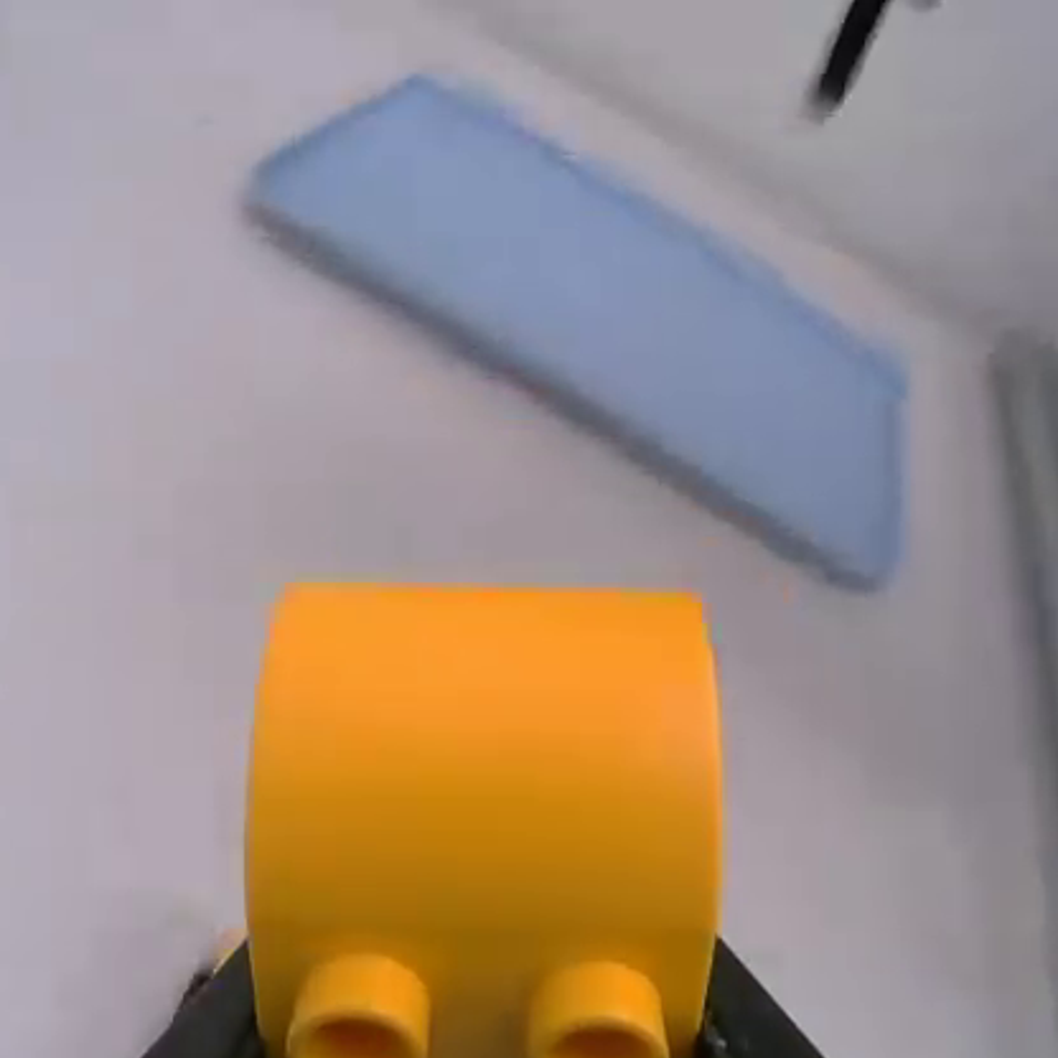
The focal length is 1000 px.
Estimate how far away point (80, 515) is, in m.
0.322
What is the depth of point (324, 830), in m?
0.062
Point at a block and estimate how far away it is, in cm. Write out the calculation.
Position in the image: (484, 759)
Edges: (245, 897), (721, 897)
Size in the image = 721 − 245 = 476 px
Physical size ≈ 3.0 cm
Distance from the camera = focal length × physical size / size in the image = 1000 × 3.0 / 476 = 6.3 cm
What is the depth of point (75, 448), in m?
0.339
